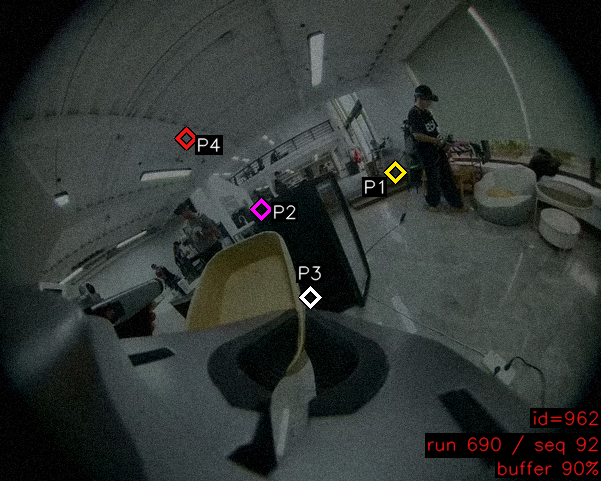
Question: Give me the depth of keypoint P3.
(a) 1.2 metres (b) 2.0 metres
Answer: (a) 1.2 metres

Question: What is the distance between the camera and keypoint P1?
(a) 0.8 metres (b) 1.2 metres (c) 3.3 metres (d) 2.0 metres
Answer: (c) 3.3 metres

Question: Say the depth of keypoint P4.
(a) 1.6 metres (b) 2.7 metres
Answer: (a) 1.6 metres

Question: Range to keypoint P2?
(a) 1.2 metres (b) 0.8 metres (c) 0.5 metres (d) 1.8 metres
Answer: (b) 0.8 metres

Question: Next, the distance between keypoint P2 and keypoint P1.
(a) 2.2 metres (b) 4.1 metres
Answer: (b) 4.1 metres

